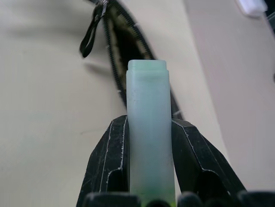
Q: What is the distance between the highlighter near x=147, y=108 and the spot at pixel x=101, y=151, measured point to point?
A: Roughly 36 mm.
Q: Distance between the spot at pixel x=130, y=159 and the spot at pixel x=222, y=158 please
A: Roughly 42 mm.
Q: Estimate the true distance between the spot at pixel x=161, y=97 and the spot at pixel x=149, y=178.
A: Roughly 42 mm.
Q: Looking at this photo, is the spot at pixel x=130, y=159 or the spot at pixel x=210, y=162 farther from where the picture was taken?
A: The spot at pixel x=130, y=159.
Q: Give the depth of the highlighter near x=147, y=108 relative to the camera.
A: Roughly 90 mm.
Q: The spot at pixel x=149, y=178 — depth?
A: Roughly 86 mm.
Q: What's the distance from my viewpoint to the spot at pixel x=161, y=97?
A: Roughly 93 mm.
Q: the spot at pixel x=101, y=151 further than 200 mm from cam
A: No.
